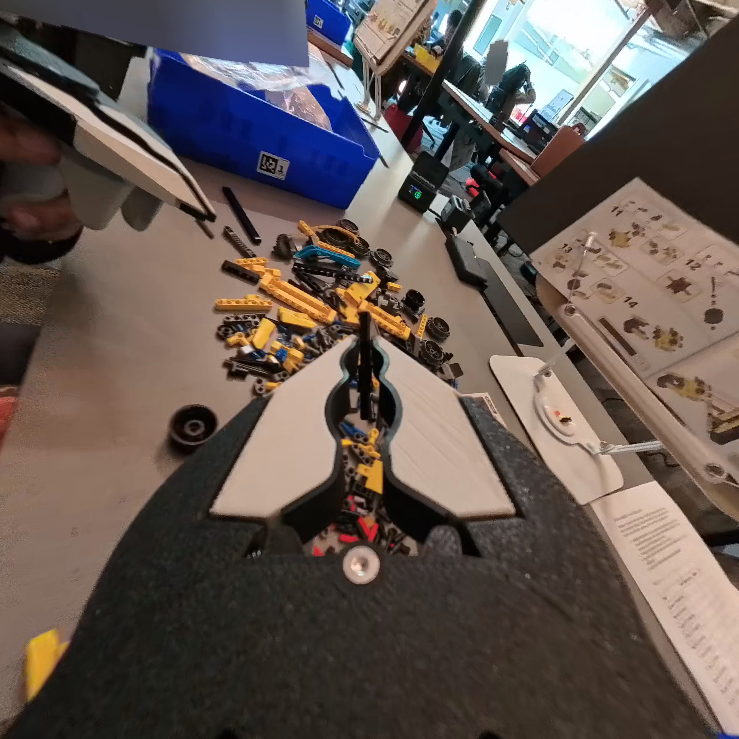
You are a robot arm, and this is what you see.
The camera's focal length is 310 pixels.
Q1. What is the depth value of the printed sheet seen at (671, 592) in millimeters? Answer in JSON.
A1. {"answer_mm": 366}

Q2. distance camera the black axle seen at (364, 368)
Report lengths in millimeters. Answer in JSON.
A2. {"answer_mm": 138}

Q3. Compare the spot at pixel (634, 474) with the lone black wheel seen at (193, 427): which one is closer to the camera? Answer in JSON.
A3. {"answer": "lone black wheel seen at (193, 427)"}

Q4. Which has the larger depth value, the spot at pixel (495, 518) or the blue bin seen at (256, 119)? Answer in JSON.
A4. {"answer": "blue bin seen at (256, 119)"}

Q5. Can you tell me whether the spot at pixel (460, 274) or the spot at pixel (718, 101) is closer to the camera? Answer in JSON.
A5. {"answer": "spot at pixel (718, 101)"}

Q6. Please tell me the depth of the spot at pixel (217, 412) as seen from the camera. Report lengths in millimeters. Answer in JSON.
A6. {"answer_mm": 245}

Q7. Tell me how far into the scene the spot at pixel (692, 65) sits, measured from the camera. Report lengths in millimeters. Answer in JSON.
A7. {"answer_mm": 323}

